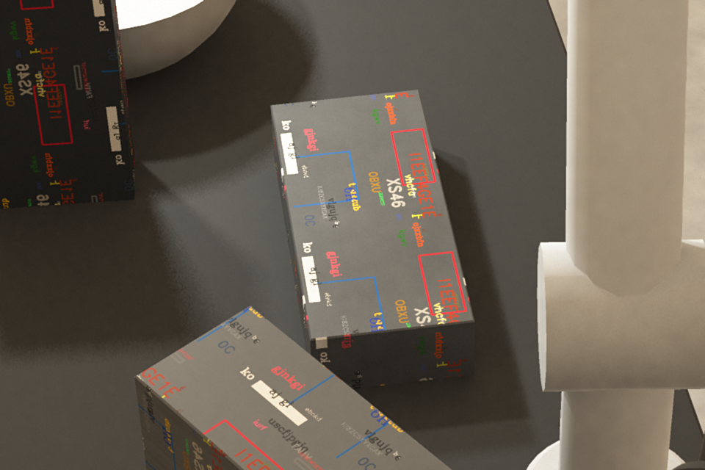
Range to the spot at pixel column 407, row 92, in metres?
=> 1.38
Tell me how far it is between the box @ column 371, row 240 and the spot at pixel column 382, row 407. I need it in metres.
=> 0.09
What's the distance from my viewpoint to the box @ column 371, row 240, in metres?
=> 1.29
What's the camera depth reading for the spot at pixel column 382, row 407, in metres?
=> 1.26
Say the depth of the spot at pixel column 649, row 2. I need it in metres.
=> 1.00
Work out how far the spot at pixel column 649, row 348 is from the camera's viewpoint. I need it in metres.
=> 1.05
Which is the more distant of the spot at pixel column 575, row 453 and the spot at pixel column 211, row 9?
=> spot at pixel column 211, row 9
